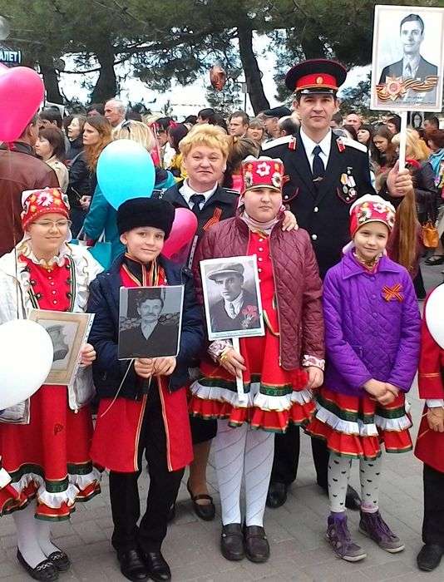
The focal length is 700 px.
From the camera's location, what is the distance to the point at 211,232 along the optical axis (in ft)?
10.9

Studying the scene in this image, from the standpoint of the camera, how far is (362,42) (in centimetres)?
1669

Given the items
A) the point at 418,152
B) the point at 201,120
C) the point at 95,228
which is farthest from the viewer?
the point at 201,120

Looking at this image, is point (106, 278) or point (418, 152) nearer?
point (106, 278)

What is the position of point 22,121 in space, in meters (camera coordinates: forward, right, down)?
(2.94, -0.84, -0.71)

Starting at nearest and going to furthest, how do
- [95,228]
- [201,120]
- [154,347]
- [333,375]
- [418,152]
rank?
[154,347] → [333,375] → [95,228] → [418,152] → [201,120]

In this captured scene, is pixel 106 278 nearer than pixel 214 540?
Yes

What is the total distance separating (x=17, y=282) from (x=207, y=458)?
165 centimetres

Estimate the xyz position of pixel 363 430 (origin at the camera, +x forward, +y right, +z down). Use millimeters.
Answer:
(3229, 656, 645)

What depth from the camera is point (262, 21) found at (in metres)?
17.0

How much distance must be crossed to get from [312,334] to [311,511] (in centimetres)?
116

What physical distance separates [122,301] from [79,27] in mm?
17713

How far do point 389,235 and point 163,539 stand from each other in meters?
1.86

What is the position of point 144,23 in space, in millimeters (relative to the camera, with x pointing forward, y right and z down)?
(17891, -1994, -6858)

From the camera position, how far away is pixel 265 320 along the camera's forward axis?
10.5 feet

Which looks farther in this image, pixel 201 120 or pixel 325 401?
pixel 201 120

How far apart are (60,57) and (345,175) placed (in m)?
18.1

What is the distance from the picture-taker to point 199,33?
1877 centimetres

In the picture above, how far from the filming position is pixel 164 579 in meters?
3.13

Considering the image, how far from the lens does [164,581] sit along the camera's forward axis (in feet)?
10.3

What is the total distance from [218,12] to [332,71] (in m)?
15.2

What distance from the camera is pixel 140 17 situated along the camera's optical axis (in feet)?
58.6

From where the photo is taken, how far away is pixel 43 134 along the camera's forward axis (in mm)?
6496
